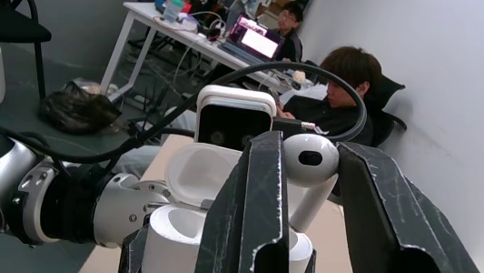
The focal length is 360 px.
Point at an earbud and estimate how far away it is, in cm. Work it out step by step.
Location: (311, 156)
Opposite edges: (311, 134), (311, 187)
Apparent size = 187 - 134 = 53 px
True size ≈ 1.5 cm
Depth = focal length * true size / apparent size = 360 * 1.5 / 53 = 10.2 cm
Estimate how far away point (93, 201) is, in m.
0.27
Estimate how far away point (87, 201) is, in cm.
27.2
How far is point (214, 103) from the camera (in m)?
0.20
